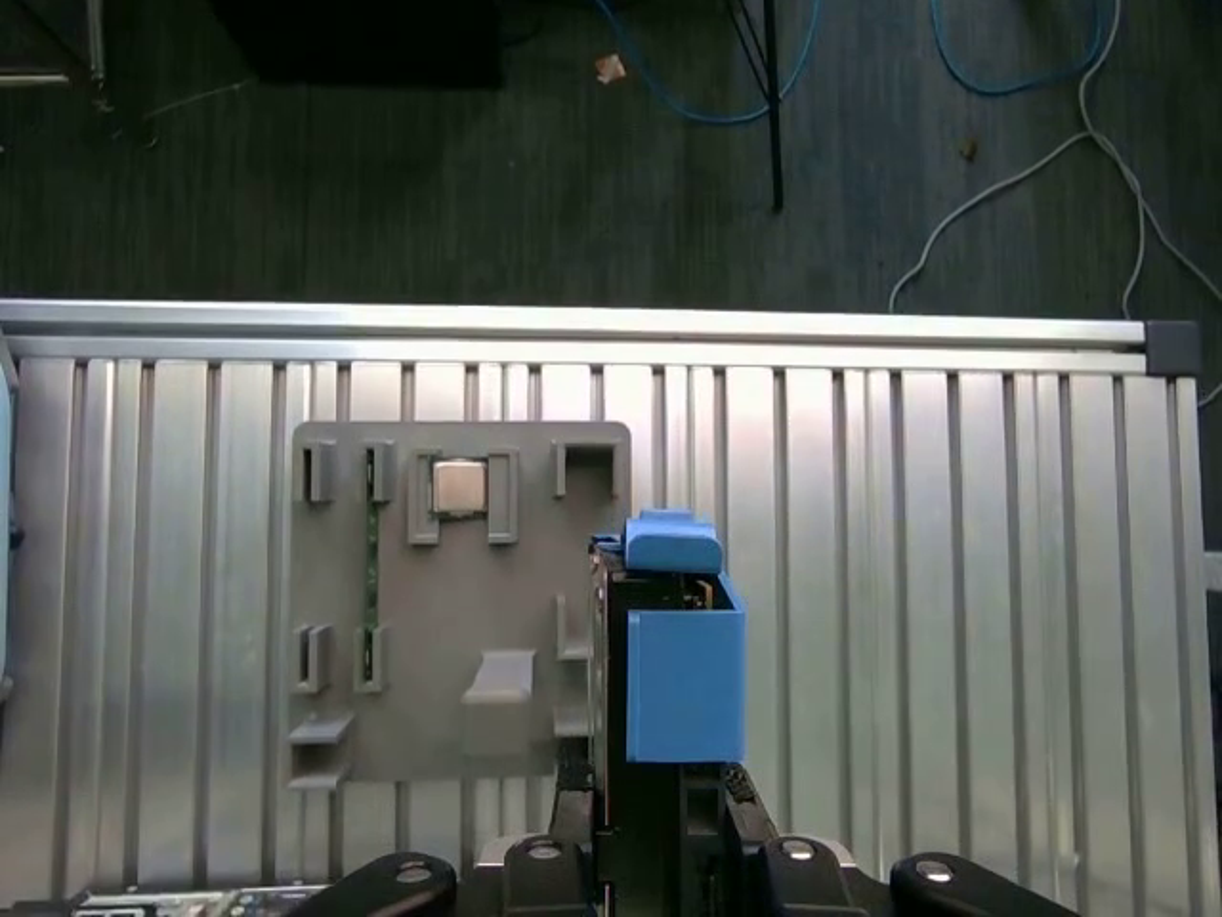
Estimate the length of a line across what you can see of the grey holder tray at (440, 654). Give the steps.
True size ≈ 21.2 cm
Edge pixels: (458, 423), (458, 774)
Size in pixels = 774 − 423 = 351 px
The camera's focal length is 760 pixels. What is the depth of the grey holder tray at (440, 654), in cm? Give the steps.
Depth = focal length × true size / size in pixels = 760 × 21.2 / 351 = 45.9 cm
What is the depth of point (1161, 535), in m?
0.505
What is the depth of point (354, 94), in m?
1.309
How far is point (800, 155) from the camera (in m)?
1.367
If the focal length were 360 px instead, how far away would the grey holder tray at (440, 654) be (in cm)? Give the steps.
Depth = focal length × true size / size in pixels = 360 × 21.2 / 351 = 21.7 cm
